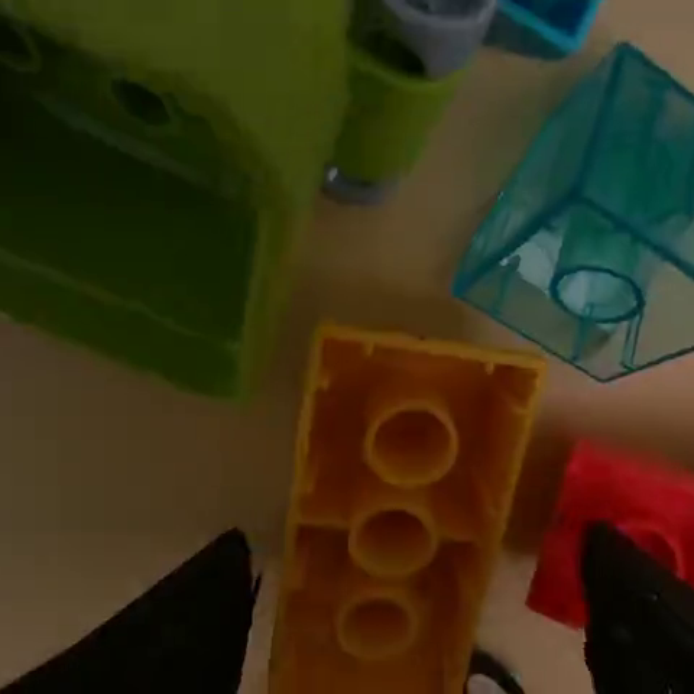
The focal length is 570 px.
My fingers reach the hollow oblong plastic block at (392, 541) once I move 0.4cm left, 1.1cm up and 0.7cm back.
